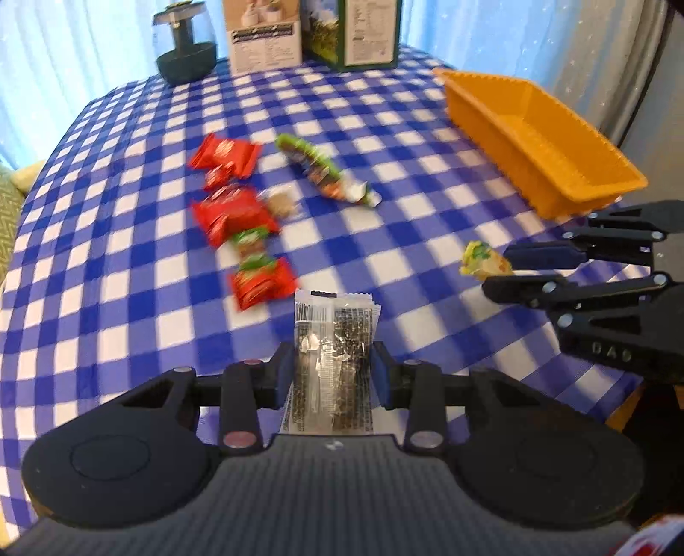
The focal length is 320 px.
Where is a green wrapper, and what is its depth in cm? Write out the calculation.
Position in the image: (325, 173)
Edges: (315, 187), (333, 162)
Size in pixels = √((333 − 315)² + (187 − 162)²) = 31 px
Real size ≈ 2.8 cm
Depth = focal length × real size / size in pixels = 320 × 2.8 / 31 = 28.9 cm
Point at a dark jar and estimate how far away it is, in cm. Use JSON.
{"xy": [185, 51], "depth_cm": 45.4}
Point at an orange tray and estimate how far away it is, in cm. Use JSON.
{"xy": [551, 154], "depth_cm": 36.5}
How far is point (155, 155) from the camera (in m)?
0.335
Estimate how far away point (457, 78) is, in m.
0.365
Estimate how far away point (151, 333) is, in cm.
20.7
